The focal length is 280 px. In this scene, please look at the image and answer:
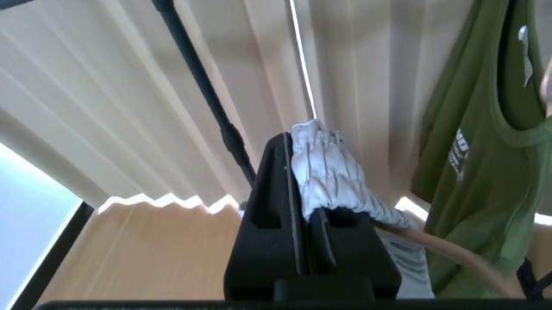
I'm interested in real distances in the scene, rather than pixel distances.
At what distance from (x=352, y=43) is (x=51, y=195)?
5.287 ft

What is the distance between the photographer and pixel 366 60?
2.084 feet

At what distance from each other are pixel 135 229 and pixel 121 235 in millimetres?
85

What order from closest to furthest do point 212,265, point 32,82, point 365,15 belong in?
1. point 365,15
2. point 32,82
3. point 212,265

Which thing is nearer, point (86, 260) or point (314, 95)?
point (314, 95)

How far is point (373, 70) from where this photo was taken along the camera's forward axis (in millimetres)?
652

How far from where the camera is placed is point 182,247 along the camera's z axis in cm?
131.0

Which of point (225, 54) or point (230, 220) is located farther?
point (230, 220)

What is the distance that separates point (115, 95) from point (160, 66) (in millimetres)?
227

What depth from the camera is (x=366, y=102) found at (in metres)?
0.73

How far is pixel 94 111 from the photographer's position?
0.92 metres

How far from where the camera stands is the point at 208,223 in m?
1.36

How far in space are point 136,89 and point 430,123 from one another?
83.7 centimetres

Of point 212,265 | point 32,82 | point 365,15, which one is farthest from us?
point 212,265

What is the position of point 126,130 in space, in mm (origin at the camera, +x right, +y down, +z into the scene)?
(-511, -88, 976)

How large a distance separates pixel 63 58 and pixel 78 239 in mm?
1147

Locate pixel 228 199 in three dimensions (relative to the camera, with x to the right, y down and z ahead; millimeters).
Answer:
(-217, 218, 1386)

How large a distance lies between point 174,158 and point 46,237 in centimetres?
91.0

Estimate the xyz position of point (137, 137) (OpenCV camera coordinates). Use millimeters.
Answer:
(-485, -66, 1004)

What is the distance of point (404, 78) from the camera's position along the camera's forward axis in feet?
2.13

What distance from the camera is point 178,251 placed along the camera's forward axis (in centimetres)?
130.5

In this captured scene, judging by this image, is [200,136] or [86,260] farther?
[86,260]

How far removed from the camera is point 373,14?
55.1 cm
